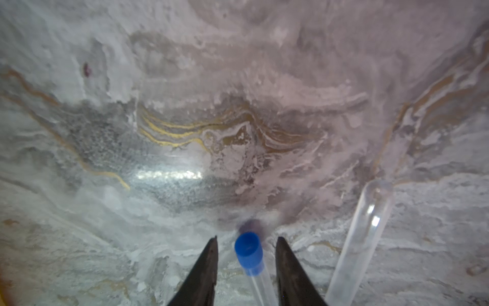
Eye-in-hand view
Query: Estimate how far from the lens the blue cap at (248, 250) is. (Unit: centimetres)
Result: 9.7 cm
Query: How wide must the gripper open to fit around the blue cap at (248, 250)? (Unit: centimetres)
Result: 1.4 cm
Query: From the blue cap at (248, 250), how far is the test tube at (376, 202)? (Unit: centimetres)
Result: 7.6 cm
